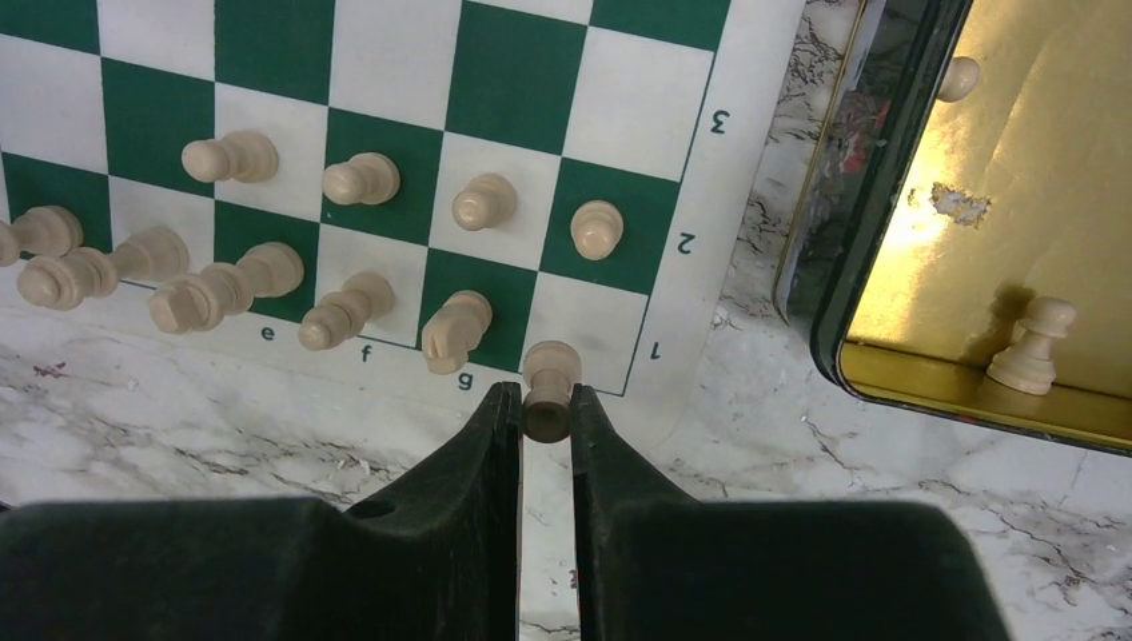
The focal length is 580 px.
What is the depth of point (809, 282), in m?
0.153
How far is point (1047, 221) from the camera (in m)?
0.169
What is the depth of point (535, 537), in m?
0.226
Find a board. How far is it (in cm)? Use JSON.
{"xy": [600, 99], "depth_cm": 17.0}
